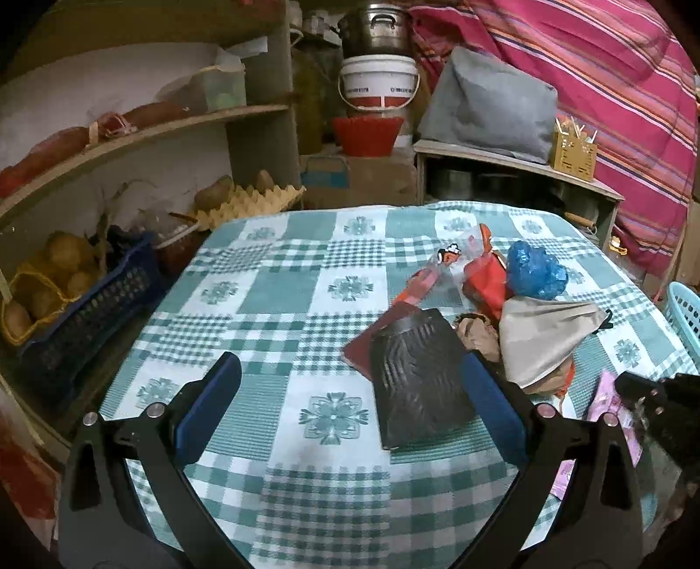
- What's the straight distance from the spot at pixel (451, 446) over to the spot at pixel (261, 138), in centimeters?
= 86.1
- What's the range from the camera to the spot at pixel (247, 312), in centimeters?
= 26.9
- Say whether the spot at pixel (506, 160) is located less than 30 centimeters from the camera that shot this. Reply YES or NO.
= NO
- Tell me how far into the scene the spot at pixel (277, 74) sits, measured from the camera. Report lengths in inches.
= 23.1
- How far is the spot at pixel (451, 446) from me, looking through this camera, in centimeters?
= 14.8
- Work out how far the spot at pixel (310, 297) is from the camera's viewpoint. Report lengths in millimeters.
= 286
